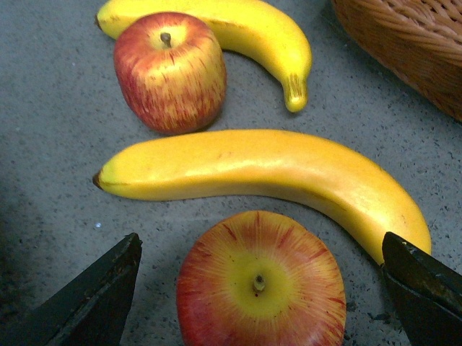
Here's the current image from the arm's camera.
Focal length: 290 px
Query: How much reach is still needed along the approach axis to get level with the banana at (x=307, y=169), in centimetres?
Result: 5.6 cm
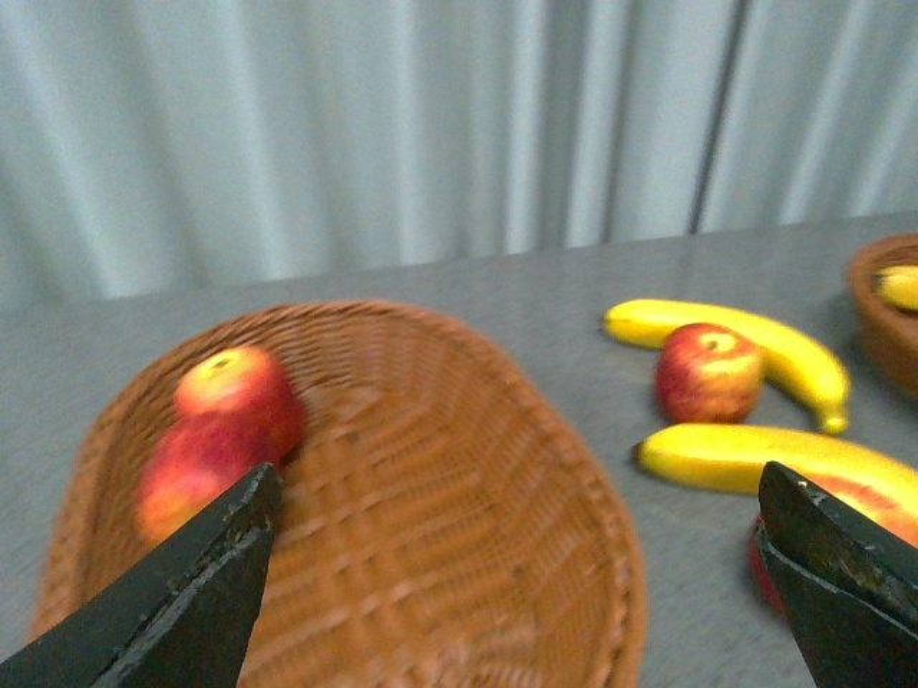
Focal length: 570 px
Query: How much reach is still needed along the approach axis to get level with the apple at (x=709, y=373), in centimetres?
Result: 23.0 cm
